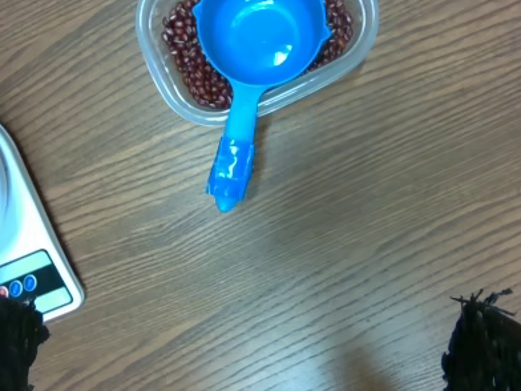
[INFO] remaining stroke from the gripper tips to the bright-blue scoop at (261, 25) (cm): 27
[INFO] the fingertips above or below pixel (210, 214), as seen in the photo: below
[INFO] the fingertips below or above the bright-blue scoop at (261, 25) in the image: below
